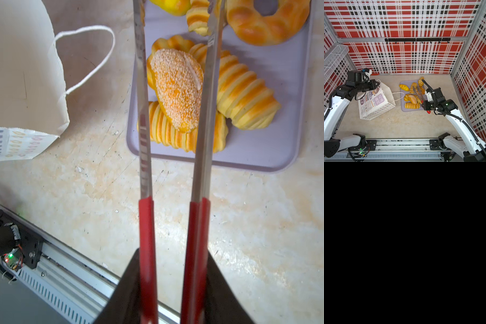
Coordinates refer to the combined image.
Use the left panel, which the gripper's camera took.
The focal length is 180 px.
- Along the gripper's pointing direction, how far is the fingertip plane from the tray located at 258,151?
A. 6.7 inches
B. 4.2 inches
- A.
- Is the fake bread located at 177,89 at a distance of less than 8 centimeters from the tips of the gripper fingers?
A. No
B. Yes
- A.
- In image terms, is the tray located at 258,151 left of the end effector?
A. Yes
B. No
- B.
